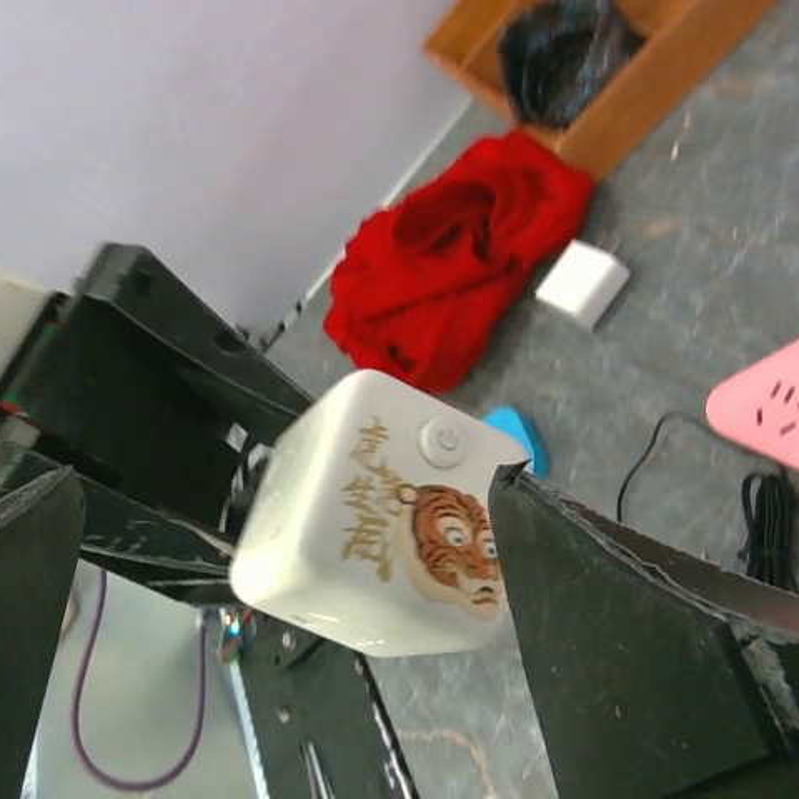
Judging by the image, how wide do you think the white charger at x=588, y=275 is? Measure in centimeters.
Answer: 4.3 centimetres.
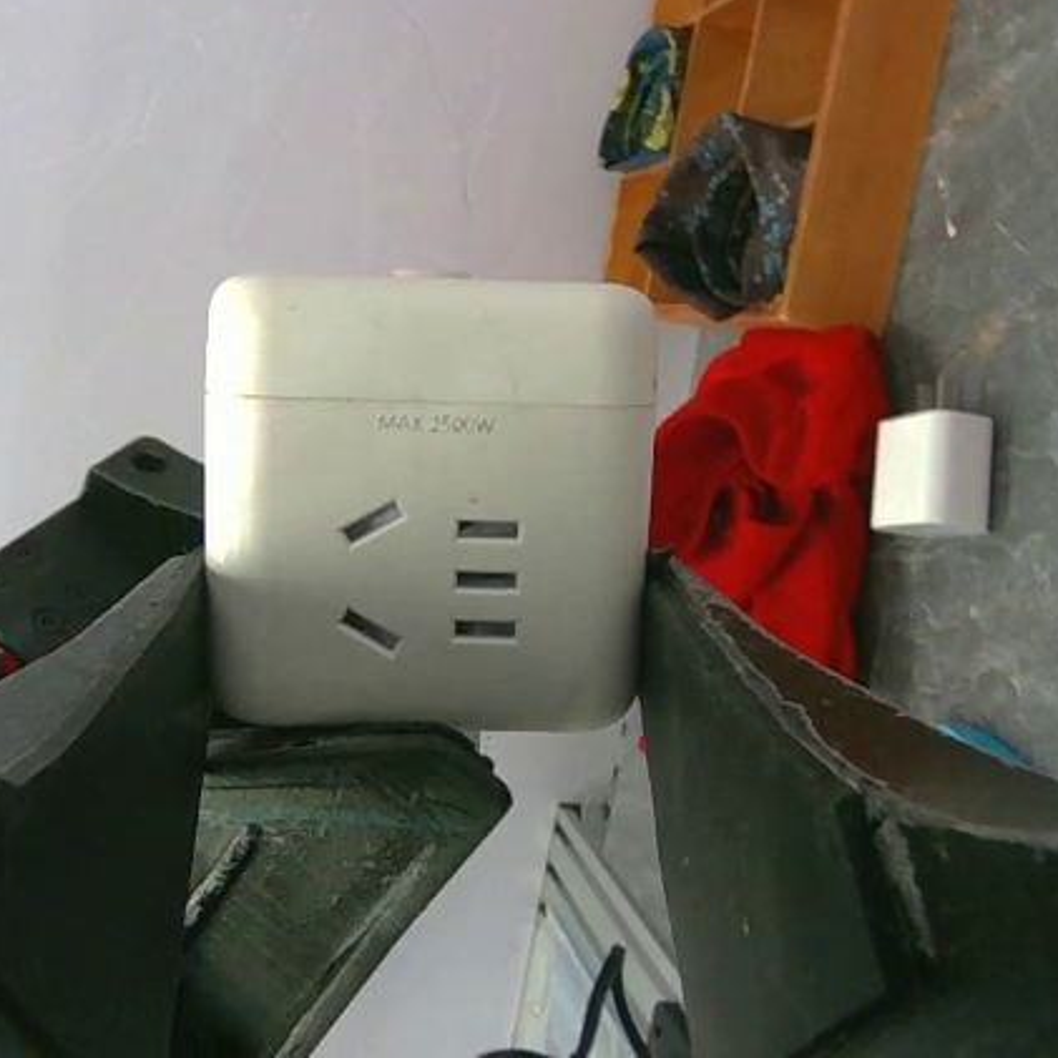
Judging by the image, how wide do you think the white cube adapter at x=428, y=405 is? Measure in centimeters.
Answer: 5.4 centimetres.
